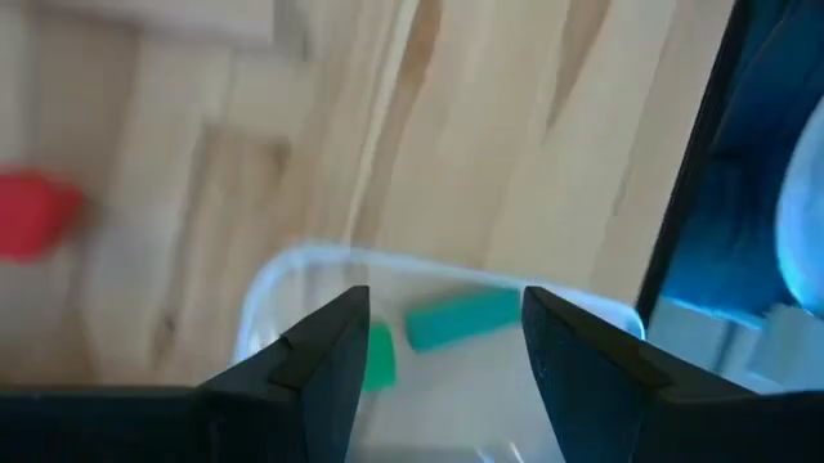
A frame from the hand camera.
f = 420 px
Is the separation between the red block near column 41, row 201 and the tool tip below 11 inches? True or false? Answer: true
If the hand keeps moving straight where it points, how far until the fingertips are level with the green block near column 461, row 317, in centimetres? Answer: 12.8 centimetres
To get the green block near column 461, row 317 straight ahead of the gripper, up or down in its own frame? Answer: down
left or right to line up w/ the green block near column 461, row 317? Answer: right
